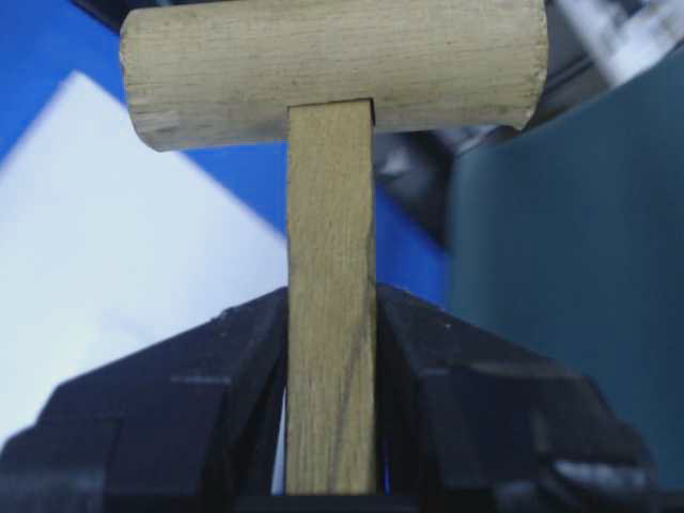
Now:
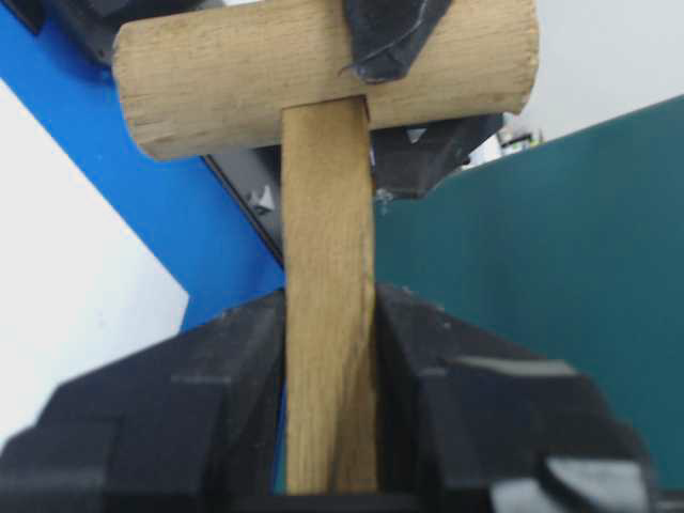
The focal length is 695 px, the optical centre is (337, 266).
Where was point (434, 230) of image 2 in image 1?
[576, 162]
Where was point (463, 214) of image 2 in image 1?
[607, 139]
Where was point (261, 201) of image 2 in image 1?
[385, 166]
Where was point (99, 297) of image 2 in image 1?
[227, 288]
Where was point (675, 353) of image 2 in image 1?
out of view
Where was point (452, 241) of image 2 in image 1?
[598, 170]
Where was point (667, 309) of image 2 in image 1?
out of view
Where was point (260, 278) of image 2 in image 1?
[396, 244]
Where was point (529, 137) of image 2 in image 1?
out of view
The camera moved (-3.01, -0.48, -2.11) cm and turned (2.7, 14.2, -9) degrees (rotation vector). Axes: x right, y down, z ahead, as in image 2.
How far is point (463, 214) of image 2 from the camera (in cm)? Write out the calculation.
In image 1: (607, 139)
Lens distortion: small
With the camera's turn undone = (607, 139) rotated by (-2.7, -14.2, 9) degrees = (435, 207)
Shift in x = 435 − 463 = -28 px
Pixels from centre = 435 − 337 = 98 px
Depth = (focal length × move right − pixels from centre × move ahead) ÷ shift = (695 × (-3.01) − 98 × (-2.11)) ÷ (-28) = (-2091.95 − (-206.78)) ÷ (-28) = -1885.17 ÷ (-28) = 67.3 cm
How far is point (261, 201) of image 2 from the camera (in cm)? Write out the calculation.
In image 1: (385, 166)
Lens distortion: small
With the camera's turn undone = (385, 166) rotated by (-2.7, -14.2, 9) degrees = (225, 193)
Shift in x = 225 − 261 = -36 px
Pixels from centre = 225 − 337 = -112 px
Depth = (focal length × move right − pixels from centre × move ahead) ÷ shift = (695 × (-3.01) − (-112) × (-2.11)) ÷ (-36) = (-2091.95 − 236.32) ÷ (-36) = -2328.27 ÷ (-36) = 64.7 cm
